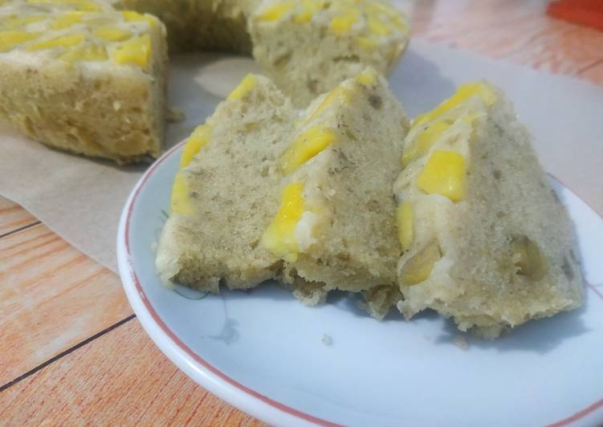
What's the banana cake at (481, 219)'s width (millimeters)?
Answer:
I'd say 44 millimeters.
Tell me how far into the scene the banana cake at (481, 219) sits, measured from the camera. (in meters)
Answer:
The camera is 0.207 meters from the banana cake at (481, 219).
